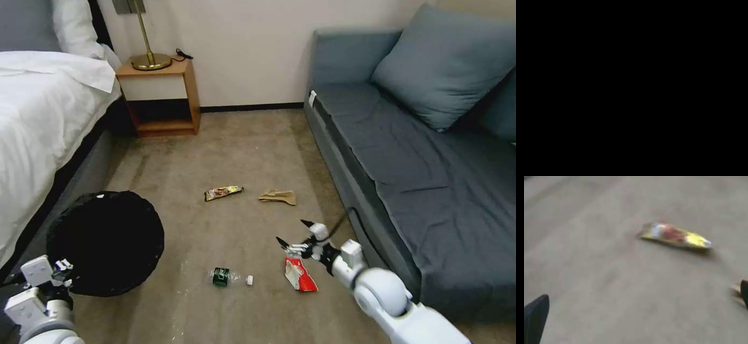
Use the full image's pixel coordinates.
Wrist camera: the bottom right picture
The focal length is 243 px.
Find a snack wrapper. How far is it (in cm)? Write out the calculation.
Location: (676, 236)
Edges: (642, 228), (712, 245)
Size in pixels = √((712 − 642)² + (245 − 228)²) = 72 px
Physical size ≈ 19.0 cm
Distance = focal length × physical size ÷ size in pixels = 243 × 19.0 ÷ 72 = 64.1 cm
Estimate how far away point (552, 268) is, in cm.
60.3
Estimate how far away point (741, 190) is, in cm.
82.5
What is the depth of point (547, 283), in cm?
57.1
